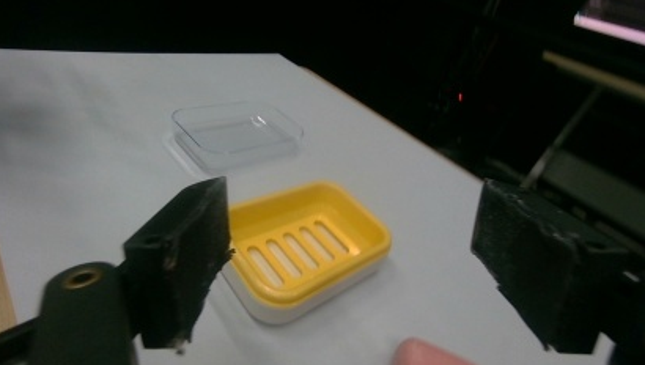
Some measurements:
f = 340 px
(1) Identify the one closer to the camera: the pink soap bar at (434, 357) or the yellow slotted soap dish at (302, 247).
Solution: the pink soap bar
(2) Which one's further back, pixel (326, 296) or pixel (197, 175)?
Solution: pixel (197, 175)
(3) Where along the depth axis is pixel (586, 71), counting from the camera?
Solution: 110.7 cm
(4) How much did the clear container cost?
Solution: Can't tell from the photo.
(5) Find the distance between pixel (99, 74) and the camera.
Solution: 44.3 cm
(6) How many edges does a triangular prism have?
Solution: Nine edges.
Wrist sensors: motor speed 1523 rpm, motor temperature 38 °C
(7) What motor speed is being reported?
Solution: The motor speed is 1523 rpm.
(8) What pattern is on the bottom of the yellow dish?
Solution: It has a row of long, rounded slots.
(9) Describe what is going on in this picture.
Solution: A black gripper is held over a white tabletop with a few items on it. A tray-like dish sits between the jaws, a clear shallow container lies behind it, and part of a pink object shows at the bottom edge. The background beyond the table is mostly dark.
